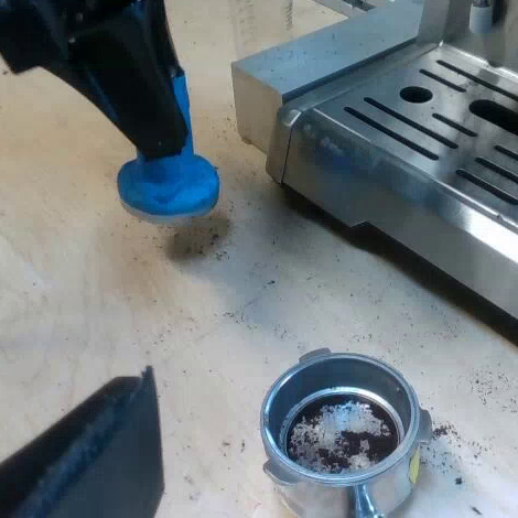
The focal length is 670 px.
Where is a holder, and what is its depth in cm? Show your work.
Position in the image: (270, 417)
Opposite edges: (261, 433), (421, 433)
Size in the image = 421 − 261 = 160 px
Real size ≈ 5.7 cm
Distance from the camera = focal length × real size / size in the image = 670 × 5.7 / 160 = 23.9 cm
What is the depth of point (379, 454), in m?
0.251
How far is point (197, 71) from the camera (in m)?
0.515
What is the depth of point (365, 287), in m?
0.351
